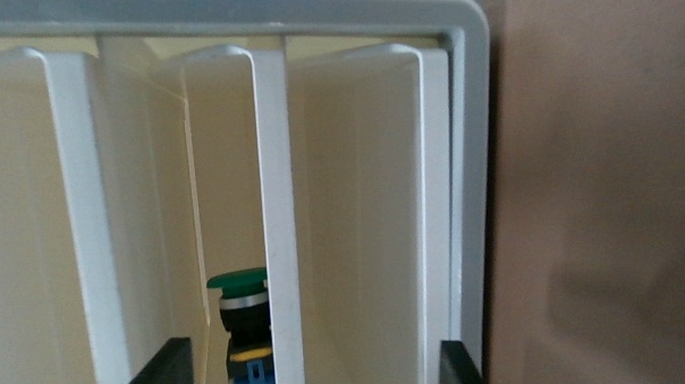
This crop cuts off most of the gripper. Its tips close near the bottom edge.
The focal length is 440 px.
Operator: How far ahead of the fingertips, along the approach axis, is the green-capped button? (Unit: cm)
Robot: approx. 8.3 centimetres
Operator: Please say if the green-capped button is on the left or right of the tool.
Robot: left
